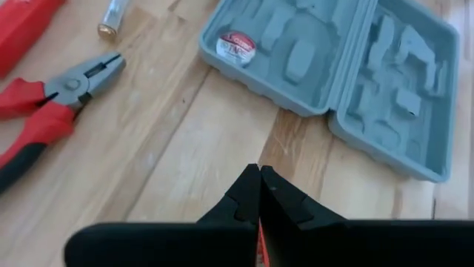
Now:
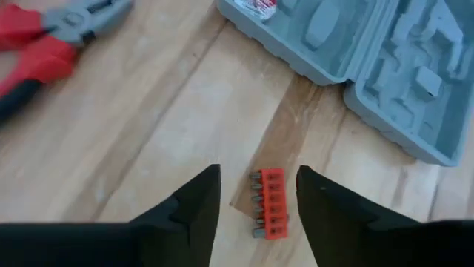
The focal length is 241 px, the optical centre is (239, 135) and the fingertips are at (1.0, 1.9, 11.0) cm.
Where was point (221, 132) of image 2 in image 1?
[214, 170]
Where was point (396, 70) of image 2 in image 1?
[376, 94]
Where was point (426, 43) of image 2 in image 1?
[402, 65]
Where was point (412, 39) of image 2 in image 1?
[388, 63]
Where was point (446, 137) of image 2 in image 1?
[434, 153]
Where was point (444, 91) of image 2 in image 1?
[426, 108]
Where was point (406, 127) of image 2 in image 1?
[393, 146]
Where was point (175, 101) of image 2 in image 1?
[169, 145]
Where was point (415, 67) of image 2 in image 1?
[393, 89]
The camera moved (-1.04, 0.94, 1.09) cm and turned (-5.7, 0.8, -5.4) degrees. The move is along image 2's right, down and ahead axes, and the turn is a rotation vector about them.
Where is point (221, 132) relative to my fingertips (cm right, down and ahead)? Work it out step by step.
Same point in image 1: (214, 170)
Lens distortion: small
With the camera's turn undone = (214, 170) rotated by (5.7, -0.8, 5.4) degrees = (209, 143)
Disparity in x = 209 − 221 = -12 px
Pixels from centre = 209 − 239 = -30 px
Depth = (focal length × move right − pixels from centre × move ahead) / disparity = (241 × (-1.04) − (-30) × 1.09) / (-12) = (-250.64 − (-32.7)) / (-12) = -217.94 / (-12) = 18.2 cm
Right of the camera = (x − centre x) × depth / focal length = (221 − 239) × 18.2 / 241 = -1.4 cm
Down from the camera = (y − centre y) × depth / focal length = (132 − 135) × 18.2 / 241 = -0.2 cm
Offset = (right, down, depth) − fingertips = (-1.4, -0.2, 18.2) − (1.0, 1.9, 11.0) = (-2.4, -2.1, 7.2) cm
Between the fingers? no
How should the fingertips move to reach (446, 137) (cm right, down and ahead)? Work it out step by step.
Same point in image 1: (434, 153)
Lens distortion: small
With the camera's turn undone = (434, 153) rotated by (5.7, -0.8, 5.4) degrees = (426, 147)
Disparity in x = 426 − 446 = -20 px
Pixels from centre = 426 − 239 = 187 px
Depth = (focal length × move right − pixels from centre × move ahead) / disparity = (241 × (-1.04) − 187 × 1.09) / (-20) = (-250.64 − 203.83) / (-20) = -454.47 / (-20) = 22.7 cm
Right of the camera ≈ 19.8 cm
Down from the camera ≈ 0.2 cm
Offset = (right, down, depth) − fingertips = (19.8, 0.2, 22.7) − (1.0, 1.9, 11.0) = (18.8, -1.7, 11.7) cm
Between the fingers? no
